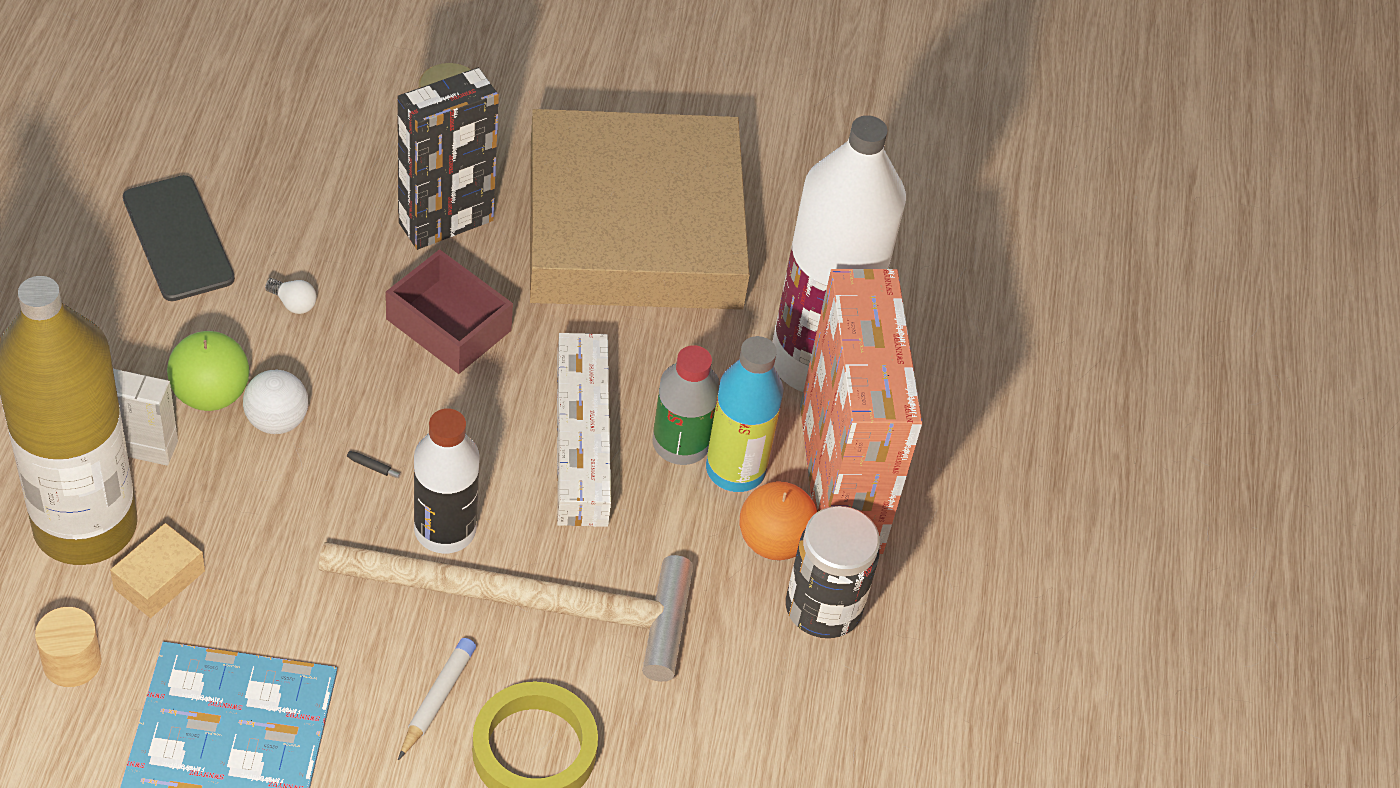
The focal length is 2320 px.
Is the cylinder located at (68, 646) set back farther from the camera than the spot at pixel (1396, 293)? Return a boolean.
False
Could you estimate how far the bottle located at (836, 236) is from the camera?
Approximately 2.0 m
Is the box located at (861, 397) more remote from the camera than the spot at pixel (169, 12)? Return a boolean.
False
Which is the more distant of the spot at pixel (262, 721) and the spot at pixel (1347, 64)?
The spot at pixel (1347, 64)
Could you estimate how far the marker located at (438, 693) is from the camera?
Approximately 1.9 m
